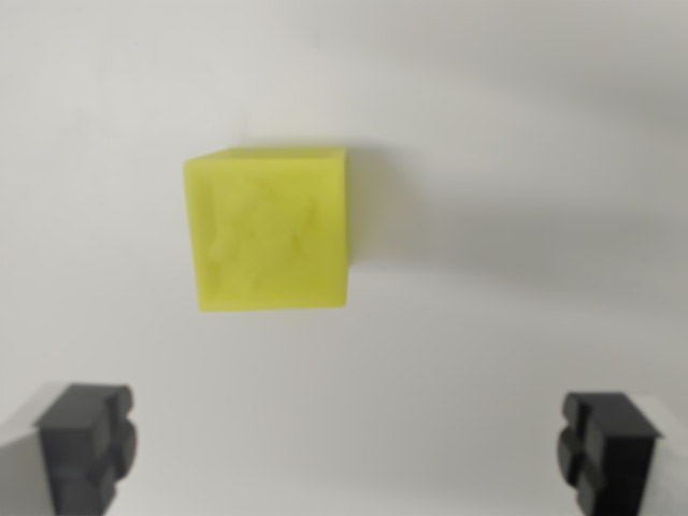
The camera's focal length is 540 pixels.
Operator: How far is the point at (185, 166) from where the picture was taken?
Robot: 18.5 cm
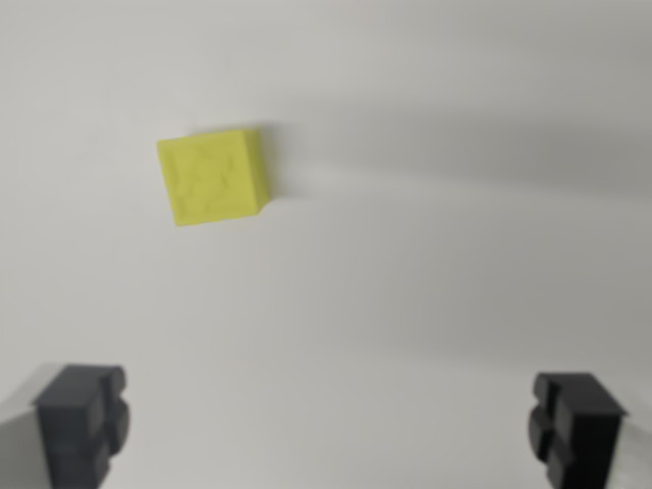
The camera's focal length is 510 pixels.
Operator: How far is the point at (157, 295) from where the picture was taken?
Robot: 40.0 cm
